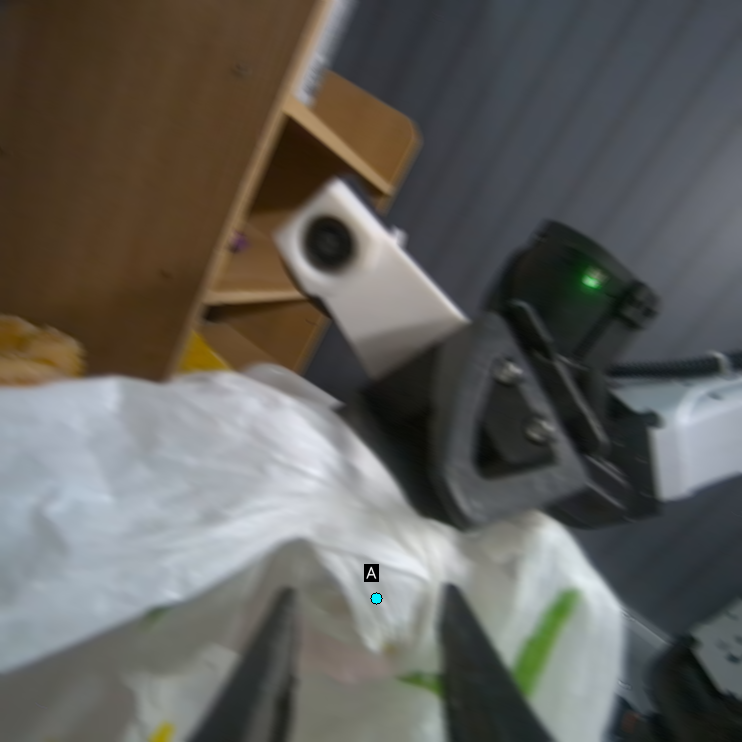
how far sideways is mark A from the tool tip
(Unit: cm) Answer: right by 0.3
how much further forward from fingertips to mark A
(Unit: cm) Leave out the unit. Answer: 0.6
